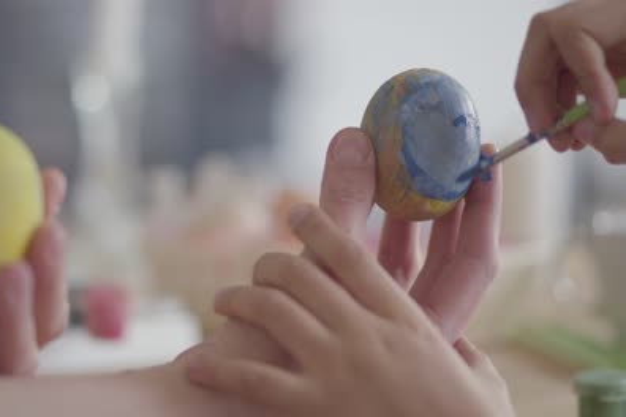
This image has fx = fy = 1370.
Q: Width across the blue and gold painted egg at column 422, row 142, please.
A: The real width of the blue and gold painted egg at column 422, row 142 is roughly 0.04 meters.
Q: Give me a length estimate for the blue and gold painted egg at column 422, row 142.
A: At its longest, the blue and gold painted egg at column 422, row 142 measures roughly 0.06 meters.
